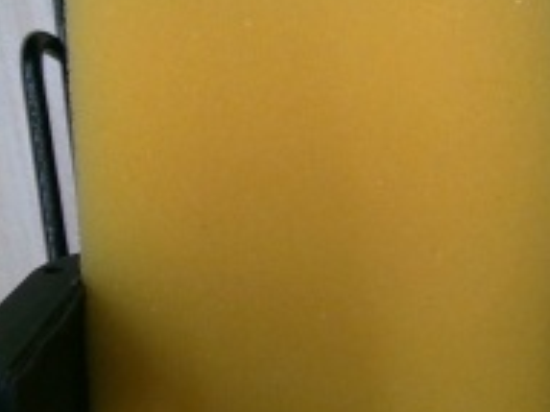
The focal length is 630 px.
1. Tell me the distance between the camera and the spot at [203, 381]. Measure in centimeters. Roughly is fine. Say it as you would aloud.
Seven centimetres.
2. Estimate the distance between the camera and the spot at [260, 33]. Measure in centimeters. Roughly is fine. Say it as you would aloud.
Seven centimetres.
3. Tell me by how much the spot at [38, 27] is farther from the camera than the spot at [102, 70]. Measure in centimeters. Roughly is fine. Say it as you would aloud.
Nine centimetres.
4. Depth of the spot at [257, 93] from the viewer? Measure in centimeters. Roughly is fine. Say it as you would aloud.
Seven centimetres.
